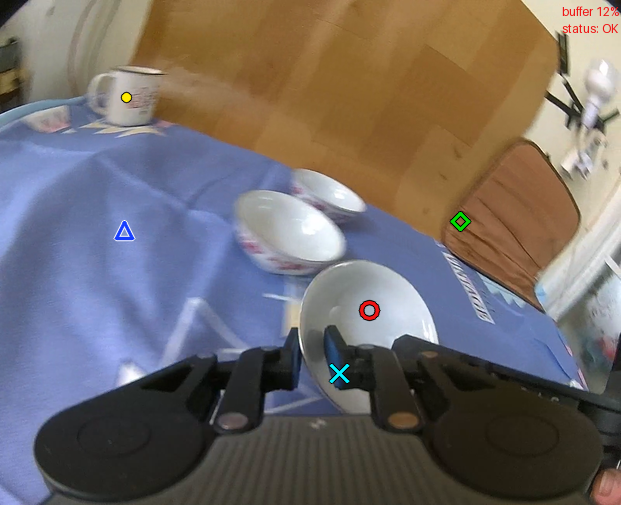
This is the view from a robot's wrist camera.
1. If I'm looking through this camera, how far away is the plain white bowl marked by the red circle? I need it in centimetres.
17.2 centimeters
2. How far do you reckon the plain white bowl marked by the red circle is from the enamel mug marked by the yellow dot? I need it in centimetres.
41.1 centimeters
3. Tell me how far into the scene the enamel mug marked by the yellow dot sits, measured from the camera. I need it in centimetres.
28.4 centimeters
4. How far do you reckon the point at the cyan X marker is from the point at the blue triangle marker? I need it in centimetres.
18.5 centimeters
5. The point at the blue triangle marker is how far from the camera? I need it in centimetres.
18.0 centimeters
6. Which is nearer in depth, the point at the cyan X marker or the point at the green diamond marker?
the point at the cyan X marker
